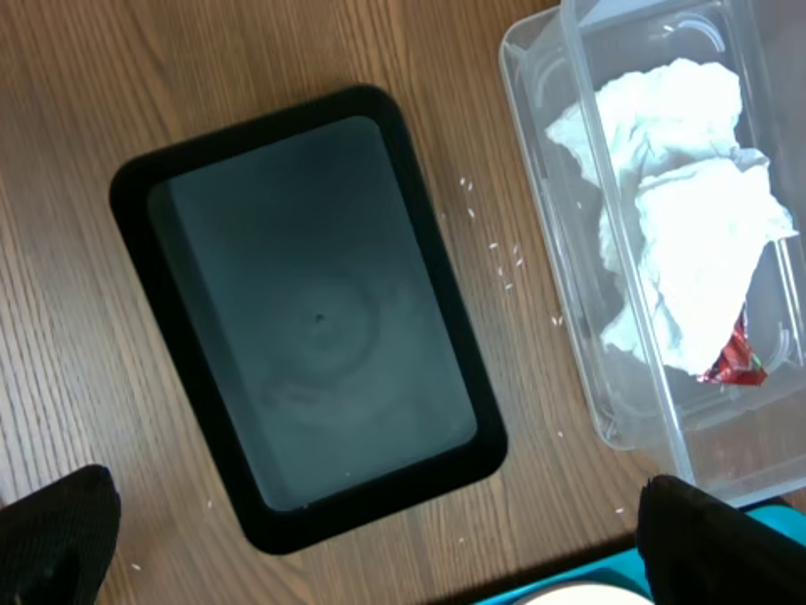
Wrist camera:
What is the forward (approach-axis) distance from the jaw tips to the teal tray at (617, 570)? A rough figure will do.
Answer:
It's 22 cm.
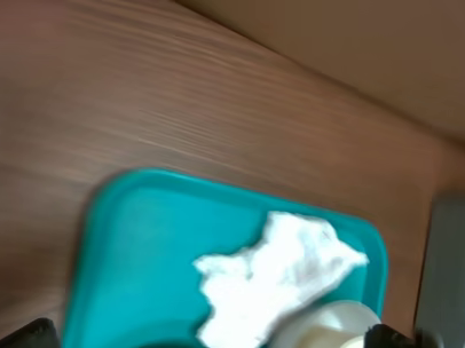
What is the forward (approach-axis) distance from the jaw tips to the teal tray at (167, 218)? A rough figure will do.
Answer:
It's 20 cm.
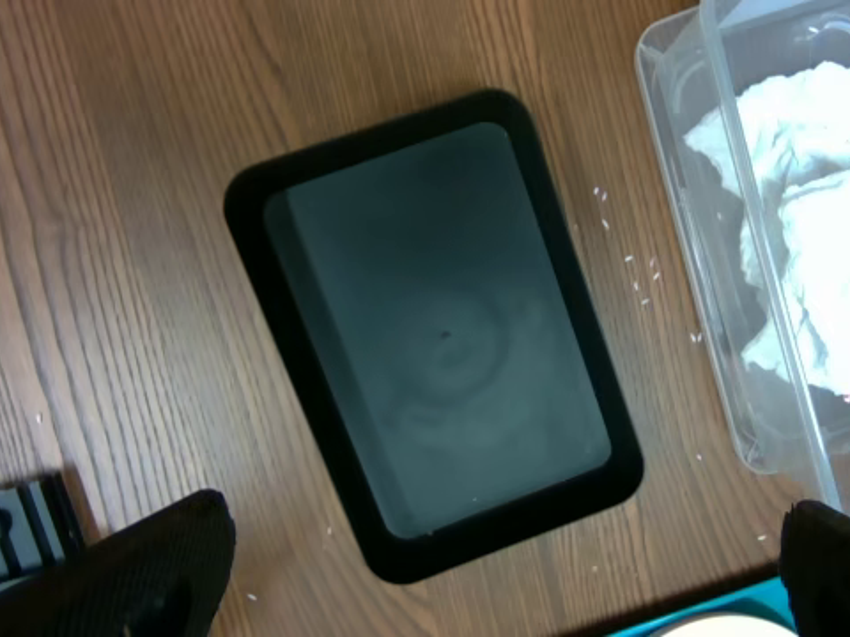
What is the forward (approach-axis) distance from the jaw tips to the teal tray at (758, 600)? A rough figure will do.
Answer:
It's 22 cm.
